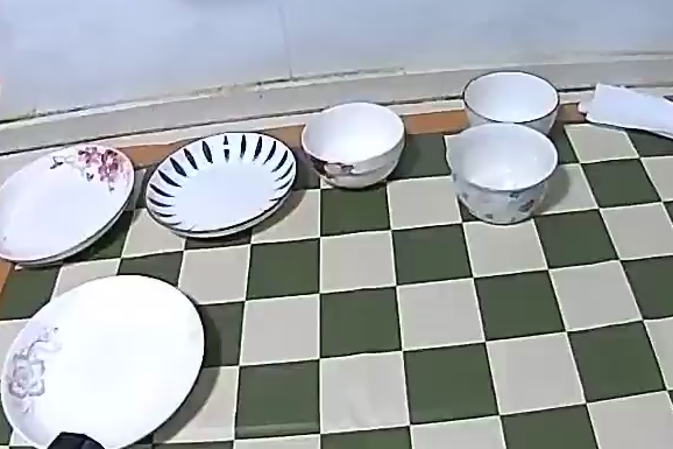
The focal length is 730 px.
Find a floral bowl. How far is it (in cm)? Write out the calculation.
Location: (353, 142)
Edges: (302, 145), (403, 145)
Size in the image = 403 − 302 = 101 px
Real size ≈ 11.2 cm
Distance from the camera = focal length × real size ÷ size in the image = 730 × 11.2 ÷ 101 = 81.0 cm
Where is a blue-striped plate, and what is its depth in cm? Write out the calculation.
Location: (222, 183)
Edges: (147, 202), (296, 168)
Size in the image = √((296 − 147)² + (202 − 168)²) = 153 px
Real size ≈ 17.7 cm
Distance from the camera = focal length × real size ÷ size in the image = 730 × 17.7 ÷ 153 = 84.5 cm
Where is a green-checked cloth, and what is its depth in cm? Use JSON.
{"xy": [473, 376], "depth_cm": 61.1}
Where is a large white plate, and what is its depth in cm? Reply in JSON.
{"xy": [103, 364], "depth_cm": 63.8}
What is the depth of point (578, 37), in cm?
88.4
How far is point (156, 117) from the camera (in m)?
0.900
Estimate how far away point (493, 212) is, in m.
0.730
